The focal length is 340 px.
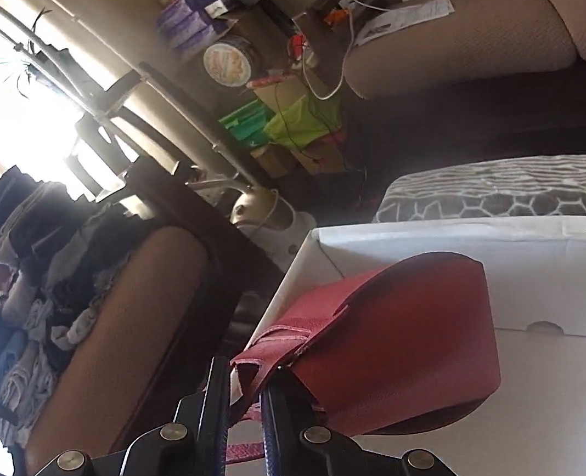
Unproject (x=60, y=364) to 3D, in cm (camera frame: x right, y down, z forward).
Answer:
(-51.8, 27.6, 58.5)

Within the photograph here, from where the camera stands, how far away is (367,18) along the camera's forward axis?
91.0 cm

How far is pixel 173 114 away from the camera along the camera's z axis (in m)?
1.410

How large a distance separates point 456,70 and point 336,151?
599 mm

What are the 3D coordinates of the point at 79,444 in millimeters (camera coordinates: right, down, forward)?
(-430, 422, 495)

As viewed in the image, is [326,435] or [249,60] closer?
[326,435]

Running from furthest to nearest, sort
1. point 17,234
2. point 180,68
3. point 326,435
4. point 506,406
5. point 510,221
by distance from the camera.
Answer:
point 180,68 → point 17,234 → point 506,406 → point 510,221 → point 326,435

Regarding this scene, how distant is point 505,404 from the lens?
0.168 metres

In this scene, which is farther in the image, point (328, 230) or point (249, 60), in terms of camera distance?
point (249, 60)

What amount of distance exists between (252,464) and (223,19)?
1.638 meters

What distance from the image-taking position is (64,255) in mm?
661

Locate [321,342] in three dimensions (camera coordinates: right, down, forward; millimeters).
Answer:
(10, 33, 104)

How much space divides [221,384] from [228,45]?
1.497 metres

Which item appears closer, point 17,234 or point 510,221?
point 510,221

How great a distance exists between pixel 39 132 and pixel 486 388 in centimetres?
145.0

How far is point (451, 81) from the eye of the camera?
2.184 ft

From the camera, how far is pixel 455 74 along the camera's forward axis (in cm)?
64.5

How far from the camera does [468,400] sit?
0.111m

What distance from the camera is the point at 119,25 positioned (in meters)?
1.223

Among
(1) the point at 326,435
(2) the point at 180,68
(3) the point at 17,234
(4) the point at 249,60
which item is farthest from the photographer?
(2) the point at 180,68

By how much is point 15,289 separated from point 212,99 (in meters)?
1.261

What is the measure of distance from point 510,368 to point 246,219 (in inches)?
35.48

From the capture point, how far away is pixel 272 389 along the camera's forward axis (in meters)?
0.091
